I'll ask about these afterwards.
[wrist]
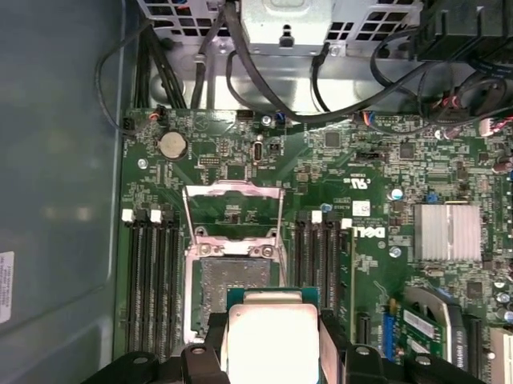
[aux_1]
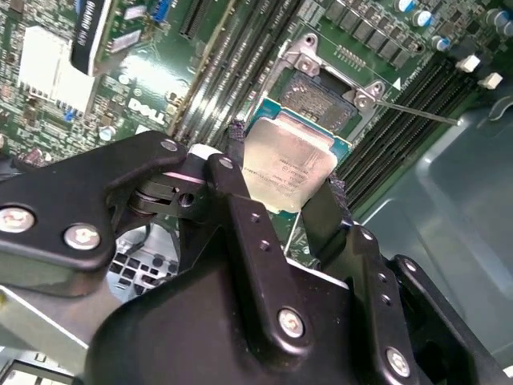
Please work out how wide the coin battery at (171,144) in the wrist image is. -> 2.3 centimetres.
